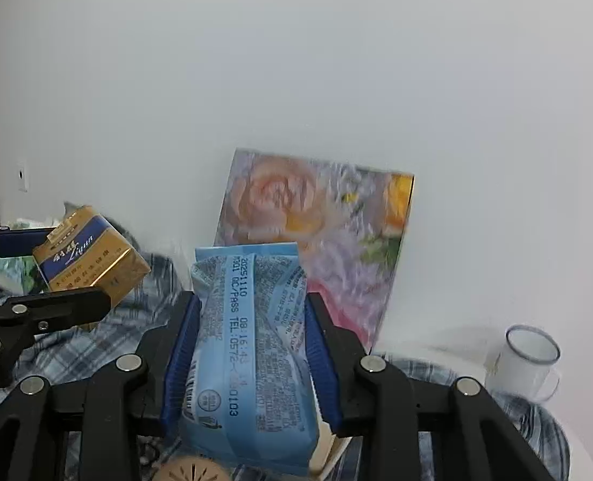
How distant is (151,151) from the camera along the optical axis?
2.035ft

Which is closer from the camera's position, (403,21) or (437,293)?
(403,21)

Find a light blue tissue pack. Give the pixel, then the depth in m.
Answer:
(253, 357), 0.084 m

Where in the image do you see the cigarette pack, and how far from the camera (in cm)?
(89, 255), 15.7 cm

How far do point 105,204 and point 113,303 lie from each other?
66.8 cm

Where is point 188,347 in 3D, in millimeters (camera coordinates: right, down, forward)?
(-30, 31, 87)

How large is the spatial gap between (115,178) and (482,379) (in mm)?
852

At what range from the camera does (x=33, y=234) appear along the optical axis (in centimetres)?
17.1

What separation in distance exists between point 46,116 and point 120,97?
350mm

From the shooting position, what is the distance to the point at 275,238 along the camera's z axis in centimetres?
51.3

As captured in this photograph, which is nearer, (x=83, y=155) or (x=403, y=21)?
(x=403, y=21)

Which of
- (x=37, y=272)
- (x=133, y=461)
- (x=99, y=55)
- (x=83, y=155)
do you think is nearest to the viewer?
(x=133, y=461)

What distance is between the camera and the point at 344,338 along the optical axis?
0.092 metres

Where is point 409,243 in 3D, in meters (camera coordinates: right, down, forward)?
(0.187, 0.007, 0.525)

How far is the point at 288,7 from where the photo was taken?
1.538 ft

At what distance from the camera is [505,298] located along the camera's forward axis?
490 mm

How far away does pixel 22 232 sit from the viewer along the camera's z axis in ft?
0.540

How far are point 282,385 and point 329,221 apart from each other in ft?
1.356

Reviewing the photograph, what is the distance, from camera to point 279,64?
0.504m
